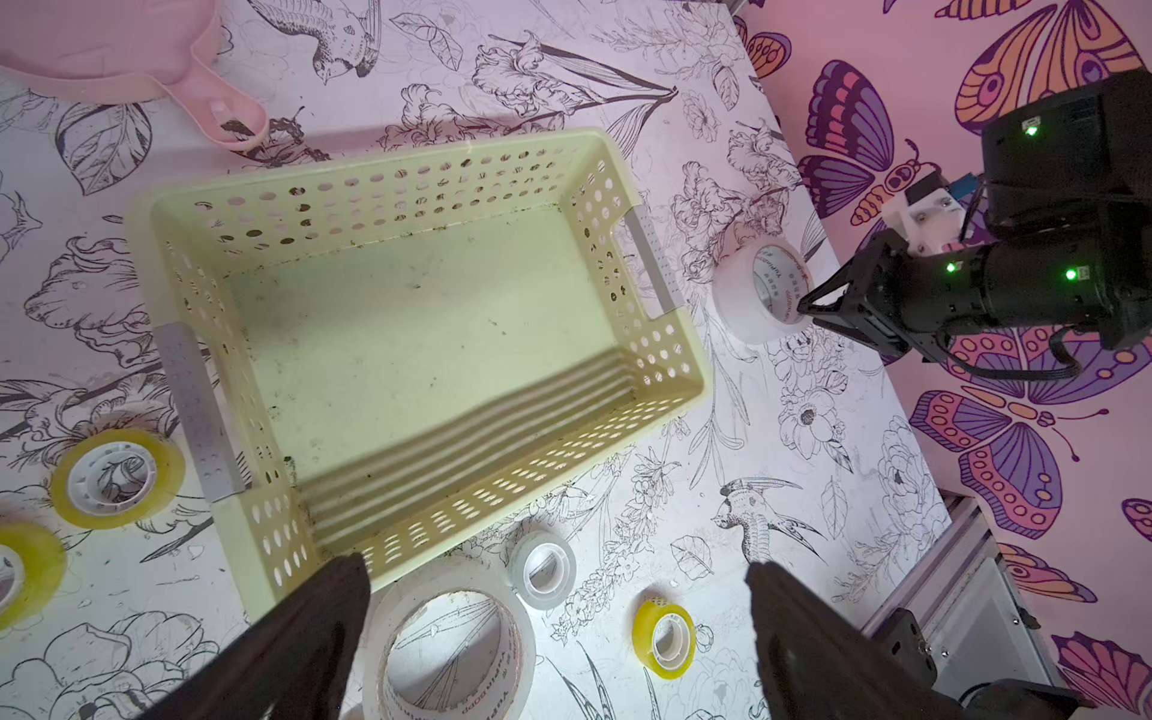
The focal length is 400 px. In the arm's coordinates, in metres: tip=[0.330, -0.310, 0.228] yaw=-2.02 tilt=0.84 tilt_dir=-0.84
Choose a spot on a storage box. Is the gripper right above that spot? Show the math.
Storage box: pixel (386, 198)
Going straight down, the gripper lands at: (458, 526)
Gap right in the picture: about -0.055 m
Gap up in the picture: about 0.191 m
Picture right, in the arm's axes = (cos(yaw), sin(yaw)) = (cos(-2.02), sin(-2.02)) = (-0.434, -0.901)
Picture up, in the arm's axes = (-sin(yaw), cos(yaw)) = (0.901, -0.434)
Move = gap right * picture right + gap up * picture up = -0.055 * (-0.434, -0.901) + 0.191 * (0.901, -0.434) = (0.196, -0.033) m
Target = tip + move = (0.330, -0.310) + (0.196, -0.033) = (0.526, -0.343) m
Length of the move = sqrt(0.196^2 + (-0.033)^2) = 0.199 m
Lined up (within 0.02 m)? 0.199 >= 0.02, so no
